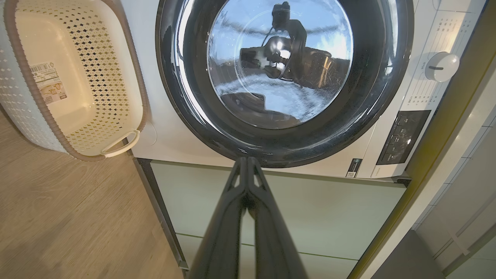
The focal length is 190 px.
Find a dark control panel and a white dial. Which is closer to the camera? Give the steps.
Dark control panel: pixel (402, 135), depth ≈ 44.2 cm
White dial: pixel (442, 66), depth ≈ 34.8 cm
Depths: 34.8 < 44.2
Closer to the camera: white dial
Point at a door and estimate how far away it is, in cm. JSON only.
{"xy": [388, 77], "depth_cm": 36.6}
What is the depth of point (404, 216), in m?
0.531
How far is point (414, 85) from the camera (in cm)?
38.2
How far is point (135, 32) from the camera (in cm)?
41.6
